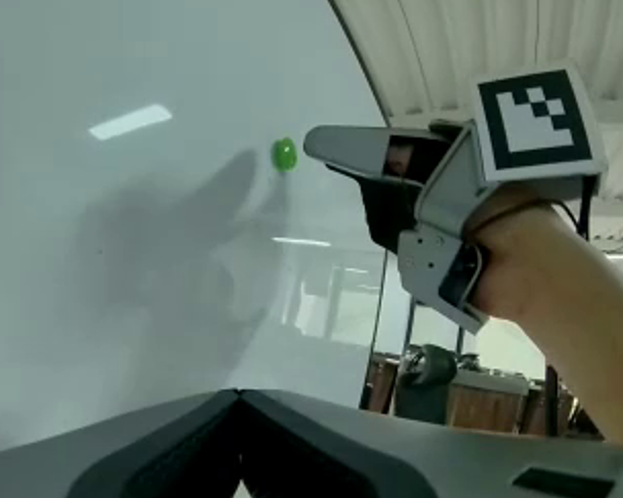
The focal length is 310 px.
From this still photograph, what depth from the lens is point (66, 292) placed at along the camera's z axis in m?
0.12

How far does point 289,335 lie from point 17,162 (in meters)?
0.28

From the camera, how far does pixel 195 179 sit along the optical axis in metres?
0.19

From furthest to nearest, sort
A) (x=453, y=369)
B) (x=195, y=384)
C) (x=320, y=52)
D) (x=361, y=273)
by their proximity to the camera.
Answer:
(x=453, y=369), (x=361, y=273), (x=320, y=52), (x=195, y=384)

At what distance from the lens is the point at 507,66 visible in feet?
5.86

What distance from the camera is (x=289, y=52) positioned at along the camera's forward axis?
294 millimetres

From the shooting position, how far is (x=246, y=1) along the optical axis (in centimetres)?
22.4

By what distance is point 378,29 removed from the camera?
1.69 m

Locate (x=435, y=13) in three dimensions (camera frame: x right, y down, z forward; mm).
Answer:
(769, -1329, 1507)

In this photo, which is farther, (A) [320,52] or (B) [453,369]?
(B) [453,369]

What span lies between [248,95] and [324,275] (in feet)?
0.78

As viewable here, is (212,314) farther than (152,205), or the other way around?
(212,314)

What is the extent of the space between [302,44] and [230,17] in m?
0.13

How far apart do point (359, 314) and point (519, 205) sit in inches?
16.50

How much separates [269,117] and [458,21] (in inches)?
77.80

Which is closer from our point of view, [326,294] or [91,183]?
[91,183]

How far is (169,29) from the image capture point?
0.16 m

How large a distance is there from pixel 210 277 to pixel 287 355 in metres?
0.16

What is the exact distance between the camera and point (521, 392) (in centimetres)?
156.8

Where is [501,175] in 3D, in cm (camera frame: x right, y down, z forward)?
(9.7, -3.6, 14.9)

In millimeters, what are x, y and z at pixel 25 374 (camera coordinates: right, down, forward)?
(-127, 61, 100)

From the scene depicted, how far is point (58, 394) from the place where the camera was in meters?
0.11

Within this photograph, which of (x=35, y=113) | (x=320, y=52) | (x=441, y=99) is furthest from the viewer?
(x=441, y=99)
